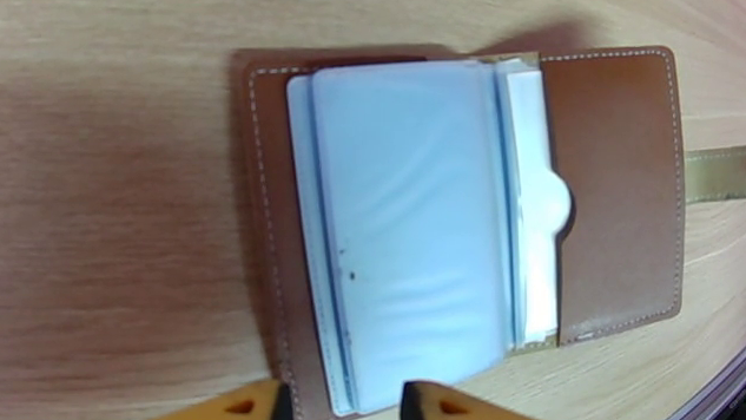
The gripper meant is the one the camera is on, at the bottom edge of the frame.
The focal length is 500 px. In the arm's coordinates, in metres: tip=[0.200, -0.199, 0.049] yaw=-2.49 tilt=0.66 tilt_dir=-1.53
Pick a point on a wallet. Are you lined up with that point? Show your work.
Wallet: at (613, 113)
Spot straight below the gripper: (291, 346)
Offset right in the image ≈ 0.107 m
Offset up in the image ≈ 0.066 m
Image right, in the arm's axes = (cos(yaw), sin(yaw)) = (cos(-2.49), sin(-2.49)) = (-0.795, -0.606)
Image up, in the arm's axes = (-sin(yaw), cos(yaw)) = (0.606, -0.795)
Move = offset right × image right + offset up × image up = 0.107 × (-0.795, -0.606) + 0.066 × (0.606, -0.795) = (-0.045, -0.117) m
Target = tip + move = (0.200, -0.199) + (-0.045, -0.117) = (0.155, -0.316) m
Distance to move = √((-0.045)² + (-0.117)²) = 0.125 m
Lined up (within 0.02 m)? 0.125 ≥ 0.02, so no
